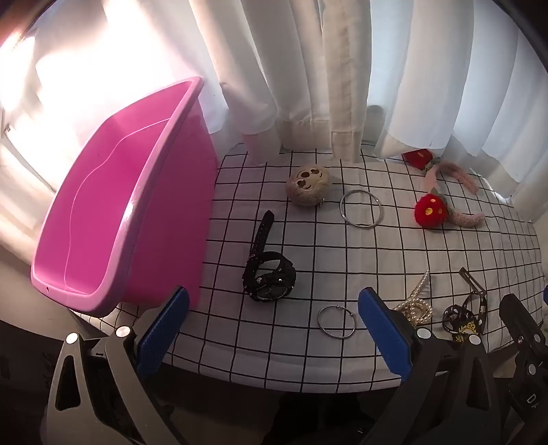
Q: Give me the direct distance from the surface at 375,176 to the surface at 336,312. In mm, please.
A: 248 mm
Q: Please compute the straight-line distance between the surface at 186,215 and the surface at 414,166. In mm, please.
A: 421 mm
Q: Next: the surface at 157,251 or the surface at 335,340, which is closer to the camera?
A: the surface at 157,251
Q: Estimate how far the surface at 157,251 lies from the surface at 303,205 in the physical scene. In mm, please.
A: 230 mm
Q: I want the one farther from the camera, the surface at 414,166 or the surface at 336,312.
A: the surface at 414,166
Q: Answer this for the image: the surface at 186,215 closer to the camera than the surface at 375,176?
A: yes
